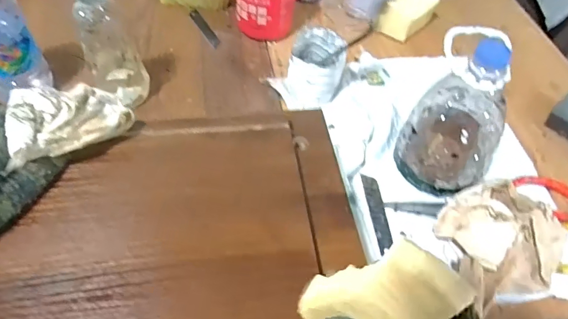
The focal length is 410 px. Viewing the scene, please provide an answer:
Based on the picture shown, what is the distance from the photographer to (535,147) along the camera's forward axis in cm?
52.8

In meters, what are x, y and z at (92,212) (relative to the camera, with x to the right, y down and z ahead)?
(-0.136, 0.038, 0.296)

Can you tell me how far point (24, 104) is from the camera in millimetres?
281

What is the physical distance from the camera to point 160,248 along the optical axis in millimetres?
287

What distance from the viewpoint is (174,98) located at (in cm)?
53.4

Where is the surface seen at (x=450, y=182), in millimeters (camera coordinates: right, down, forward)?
(180, 25, 449)

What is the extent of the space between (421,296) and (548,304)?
275 millimetres

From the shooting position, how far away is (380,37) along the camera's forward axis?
24.88 inches

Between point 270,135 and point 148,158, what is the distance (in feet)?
0.332

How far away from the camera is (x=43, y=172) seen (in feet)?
0.969

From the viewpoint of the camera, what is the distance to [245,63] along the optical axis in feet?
1.899

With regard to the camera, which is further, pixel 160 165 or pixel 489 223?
pixel 489 223

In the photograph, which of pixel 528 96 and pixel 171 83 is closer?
pixel 171 83

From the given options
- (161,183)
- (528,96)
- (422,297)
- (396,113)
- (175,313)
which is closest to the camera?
(422,297)

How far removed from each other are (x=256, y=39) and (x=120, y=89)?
21.9cm

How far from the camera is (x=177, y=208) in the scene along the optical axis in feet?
1.008

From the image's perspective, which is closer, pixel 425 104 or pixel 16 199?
pixel 16 199

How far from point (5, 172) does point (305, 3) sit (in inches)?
20.57

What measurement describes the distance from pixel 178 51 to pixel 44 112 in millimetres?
323

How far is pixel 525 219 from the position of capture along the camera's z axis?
41.0cm

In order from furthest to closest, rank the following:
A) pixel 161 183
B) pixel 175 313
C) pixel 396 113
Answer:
pixel 396 113
pixel 161 183
pixel 175 313

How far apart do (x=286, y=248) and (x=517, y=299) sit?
0.260 metres

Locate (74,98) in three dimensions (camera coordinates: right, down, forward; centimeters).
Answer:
(-15.2, -4.4, 30.0)
